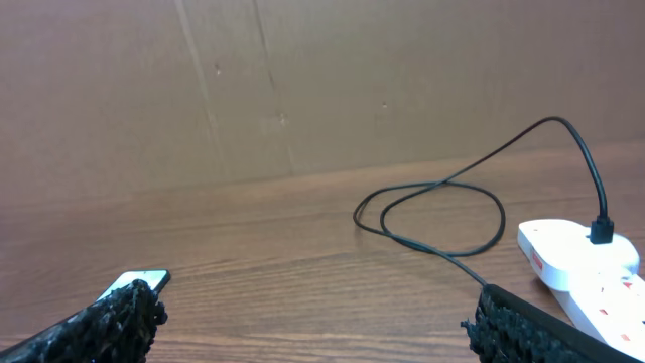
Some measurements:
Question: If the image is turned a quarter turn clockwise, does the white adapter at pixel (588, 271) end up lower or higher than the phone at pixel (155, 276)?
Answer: lower

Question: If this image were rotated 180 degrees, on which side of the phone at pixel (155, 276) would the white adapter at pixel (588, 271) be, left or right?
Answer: left

